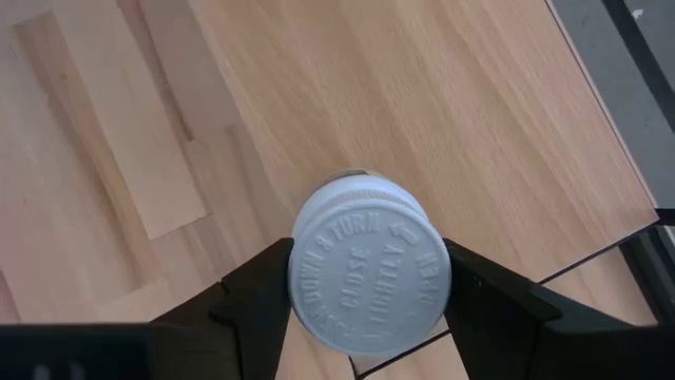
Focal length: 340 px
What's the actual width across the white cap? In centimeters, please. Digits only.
4.2
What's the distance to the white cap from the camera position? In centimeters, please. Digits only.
8.9
